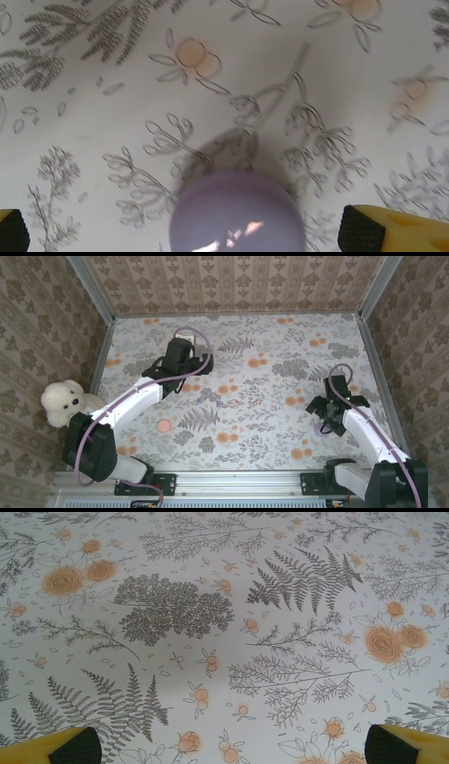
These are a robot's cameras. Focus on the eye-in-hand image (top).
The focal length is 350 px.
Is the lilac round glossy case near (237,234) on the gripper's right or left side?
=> Right
